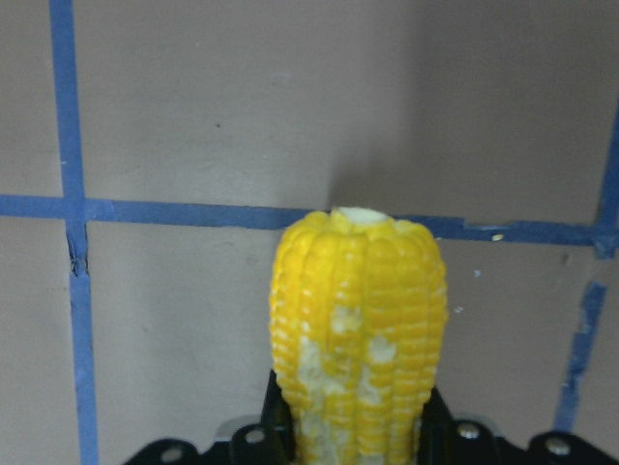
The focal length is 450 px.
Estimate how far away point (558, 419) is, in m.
0.229
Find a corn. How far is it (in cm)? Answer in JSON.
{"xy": [358, 300], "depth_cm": 12.6}
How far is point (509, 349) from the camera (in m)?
0.221
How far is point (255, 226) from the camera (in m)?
0.211
